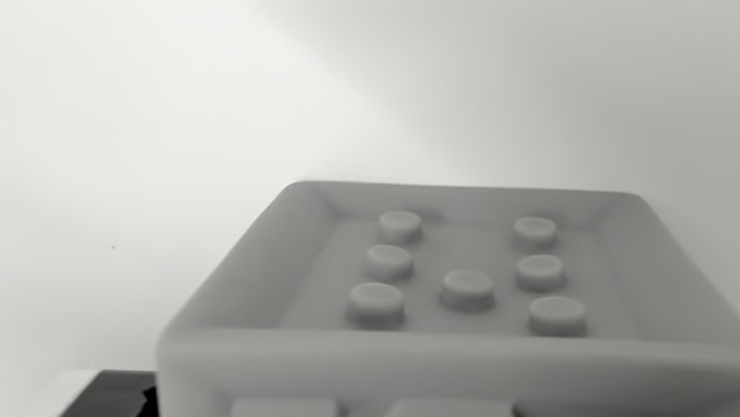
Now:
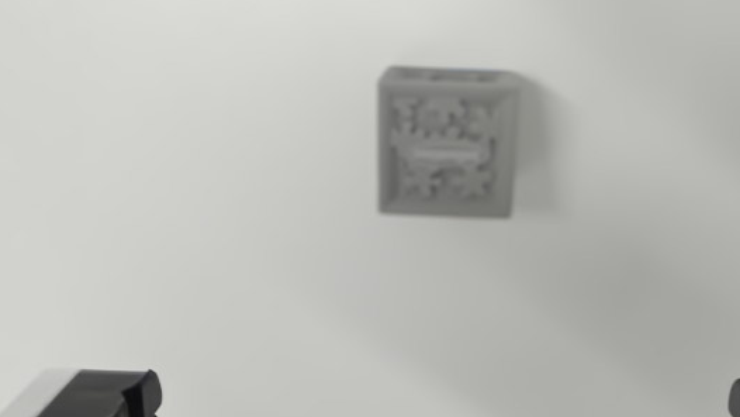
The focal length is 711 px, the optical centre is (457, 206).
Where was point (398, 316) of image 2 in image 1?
out of view
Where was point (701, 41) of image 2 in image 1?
out of view
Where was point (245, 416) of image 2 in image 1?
out of view
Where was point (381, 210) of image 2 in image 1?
out of view
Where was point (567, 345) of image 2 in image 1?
out of view
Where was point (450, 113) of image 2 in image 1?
out of view
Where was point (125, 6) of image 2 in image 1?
out of view
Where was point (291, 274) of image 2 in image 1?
out of view
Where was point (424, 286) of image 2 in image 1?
out of view
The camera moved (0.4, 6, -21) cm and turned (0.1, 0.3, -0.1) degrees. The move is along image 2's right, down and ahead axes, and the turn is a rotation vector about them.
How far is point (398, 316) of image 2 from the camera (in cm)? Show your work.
Same point in image 1: out of view, so can't triangulate
Depth by eye ≈ 36.0 cm
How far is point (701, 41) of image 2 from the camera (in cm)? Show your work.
Same point in image 1: out of view, so can't triangulate
Depth by eye ≈ 32.1 cm
